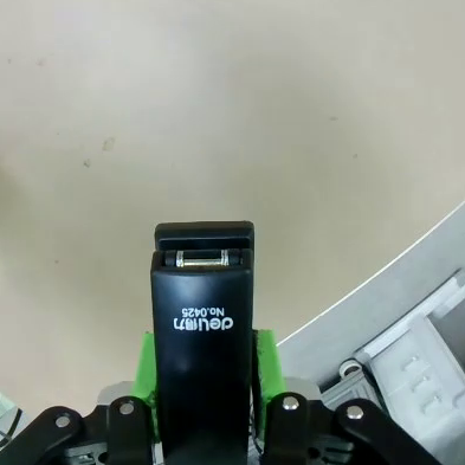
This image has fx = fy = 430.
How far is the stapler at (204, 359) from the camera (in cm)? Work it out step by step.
Physical size ~ 2.9 cm
Edge pixels: (154, 359), (251, 359)
Size in the image = 251 - 154 = 97 px
Distance from the camera = focal length * physical size / size in the image = 430 * 2.9 / 97 = 12.9 cm
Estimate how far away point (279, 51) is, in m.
0.274
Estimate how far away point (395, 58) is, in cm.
26.8
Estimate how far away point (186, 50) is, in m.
0.277
